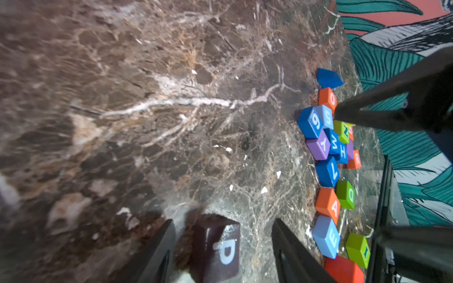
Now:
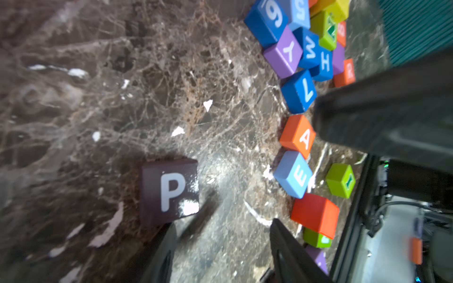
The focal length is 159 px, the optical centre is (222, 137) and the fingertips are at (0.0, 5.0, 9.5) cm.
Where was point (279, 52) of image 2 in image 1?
[319, 144]
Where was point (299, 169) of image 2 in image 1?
[332, 232]
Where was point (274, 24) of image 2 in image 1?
[316, 127]
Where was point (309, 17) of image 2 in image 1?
[333, 122]
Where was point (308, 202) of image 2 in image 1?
[340, 264]
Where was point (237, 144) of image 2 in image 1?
[292, 204]
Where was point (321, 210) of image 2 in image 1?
[352, 273]
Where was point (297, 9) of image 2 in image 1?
[326, 118]
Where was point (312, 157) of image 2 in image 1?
[335, 224]
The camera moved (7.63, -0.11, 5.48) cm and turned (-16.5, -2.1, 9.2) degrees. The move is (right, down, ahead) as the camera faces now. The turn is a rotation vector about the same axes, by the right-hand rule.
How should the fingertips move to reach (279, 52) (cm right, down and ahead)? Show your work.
Match in image 1: (319, 144)
Lens distortion: small
Without the rotation = (319, 144) rotated by (16.5, 2.1, -9.2) degrees = (328, 80)
Disparity in x = 328 - 279 = 49 px
Pixels from centre = 328 - 222 = 106 px
Depth = (focal length × move right - pixels from centre × move ahead) / disparity = (159 × 7.63 - 106 × 5.48) / 49 = (1213.17 - 580.88) / 49 = 632.29 / 49 = 12.9 cm
Right of the camera ≈ 4.6 cm
Down from the camera ≈ -6.5 cm
From the fingertips = (right, down, depth) - fingertips = (4.6, -6.5, 12.9) - (0.0, 5.0, 9.5) = (4.6, -11.5, 3.4) cm
Between the fingers? no
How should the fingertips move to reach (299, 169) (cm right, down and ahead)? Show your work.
Match in image 1: (332, 232)
Lens distortion: small
Without the rotation = (332, 232) rotated by (16.5, 2.1, -9.2) degrees = (338, 163)
Disparity in x = 338 - 299 = 39 px
Pixels from centre = 338 - 222 = 116 px
Depth = (focal length × move right - pixels from centre × move ahead) / disparity = (159 × 7.63 - 116 × 5.48) / 39 = (1213.17 - 635.68) / 39 = 577.49 / 39 = 14.8 cm
Right of the camera ≈ 7.1 cm
Down from the camera ≈ 2.8 cm
From the fingertips = (right, down, depth) - fingertips = (7.1, 2.8, 14.8) - (0.0, 5.0, 9.5) = (7.1, -2.2, 5.3) cm
Between the fingers? no
